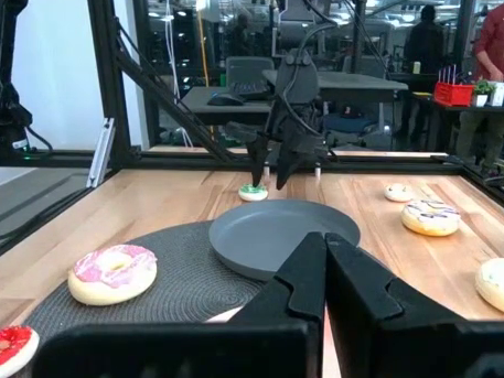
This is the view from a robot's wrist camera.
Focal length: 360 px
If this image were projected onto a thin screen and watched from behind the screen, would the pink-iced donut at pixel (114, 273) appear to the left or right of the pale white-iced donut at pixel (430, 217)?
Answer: right
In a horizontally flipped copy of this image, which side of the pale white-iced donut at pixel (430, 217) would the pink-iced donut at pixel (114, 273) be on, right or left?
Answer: right
